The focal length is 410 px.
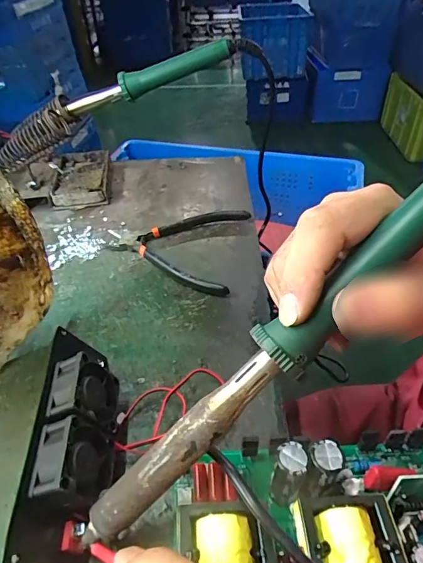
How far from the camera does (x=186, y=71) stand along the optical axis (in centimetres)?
46.6

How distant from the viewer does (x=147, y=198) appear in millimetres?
504

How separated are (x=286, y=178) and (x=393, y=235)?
883 mm

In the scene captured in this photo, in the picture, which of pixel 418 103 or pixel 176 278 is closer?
pixel 176 278

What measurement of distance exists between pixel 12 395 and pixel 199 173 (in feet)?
1.169

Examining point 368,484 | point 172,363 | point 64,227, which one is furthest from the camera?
point 64,227

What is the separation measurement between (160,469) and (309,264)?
0.119 m

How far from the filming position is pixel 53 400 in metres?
0.240

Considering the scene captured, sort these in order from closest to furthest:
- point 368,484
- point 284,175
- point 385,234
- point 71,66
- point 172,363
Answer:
1. point 385,234
2. point 368,484
3. point 172,363
4. point 284,175
5. point 71,66

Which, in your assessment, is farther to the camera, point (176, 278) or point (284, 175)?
point (284, 175)

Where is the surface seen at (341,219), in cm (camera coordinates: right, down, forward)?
(5.8, -2.8, 18.1)

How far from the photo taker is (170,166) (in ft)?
1.793

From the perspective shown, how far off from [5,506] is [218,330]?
18.7 centimetres

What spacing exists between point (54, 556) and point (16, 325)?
0.173 meters

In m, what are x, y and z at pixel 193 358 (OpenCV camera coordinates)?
(-0.014, 0.061, 0.319)

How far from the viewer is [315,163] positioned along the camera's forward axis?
1006 mm

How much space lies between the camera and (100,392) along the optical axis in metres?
0.260

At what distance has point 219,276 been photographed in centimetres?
39.3

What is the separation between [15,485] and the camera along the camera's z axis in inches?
9.89

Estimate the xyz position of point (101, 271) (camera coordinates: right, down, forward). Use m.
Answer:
(-0.109, -0.010, 0.404)

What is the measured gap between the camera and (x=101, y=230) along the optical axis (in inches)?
17.99

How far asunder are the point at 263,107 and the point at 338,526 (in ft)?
9.355

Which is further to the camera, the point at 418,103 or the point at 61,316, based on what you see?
the point at 418,103
